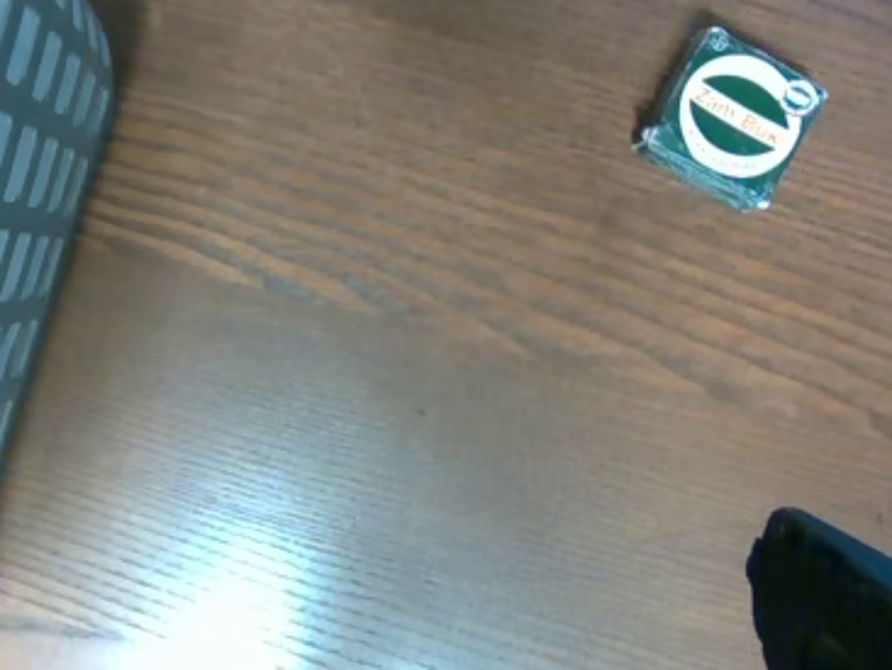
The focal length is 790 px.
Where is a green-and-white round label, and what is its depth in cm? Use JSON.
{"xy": [742, 103], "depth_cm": 35.8}
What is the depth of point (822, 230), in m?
0.379
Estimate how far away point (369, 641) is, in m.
0.375
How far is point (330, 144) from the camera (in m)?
0.386
